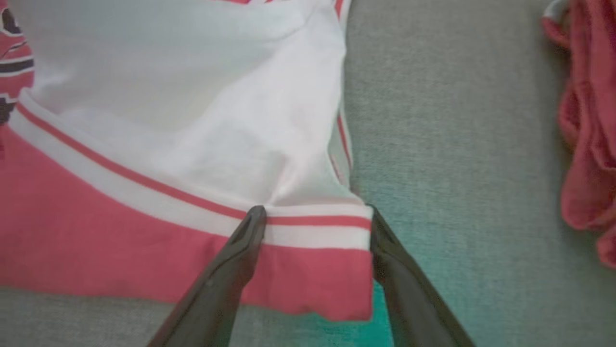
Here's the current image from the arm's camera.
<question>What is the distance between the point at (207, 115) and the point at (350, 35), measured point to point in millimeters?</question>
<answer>89</answer>
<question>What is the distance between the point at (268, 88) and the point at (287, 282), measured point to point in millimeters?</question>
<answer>92</answer>
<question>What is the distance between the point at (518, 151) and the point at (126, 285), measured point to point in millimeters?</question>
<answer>201</answer>
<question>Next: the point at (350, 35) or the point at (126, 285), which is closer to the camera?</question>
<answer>point at (126, 285)</answer>
